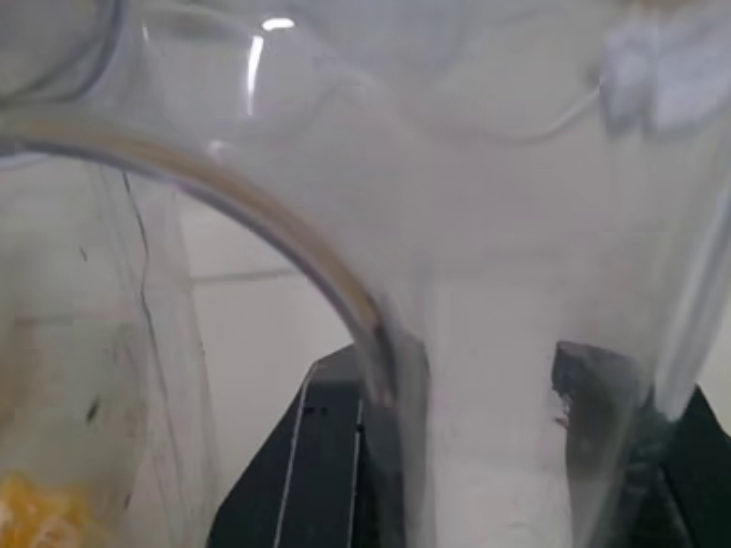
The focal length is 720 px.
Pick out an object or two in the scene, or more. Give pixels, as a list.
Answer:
- blender jar (476, 156)

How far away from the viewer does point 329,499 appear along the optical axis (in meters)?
0.063

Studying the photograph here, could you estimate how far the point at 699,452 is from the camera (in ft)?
0.223

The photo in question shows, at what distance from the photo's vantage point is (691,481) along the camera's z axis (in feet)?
0.213

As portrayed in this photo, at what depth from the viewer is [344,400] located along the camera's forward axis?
0.239ft

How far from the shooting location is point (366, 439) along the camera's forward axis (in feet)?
0.228

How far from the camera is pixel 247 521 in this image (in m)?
0.061
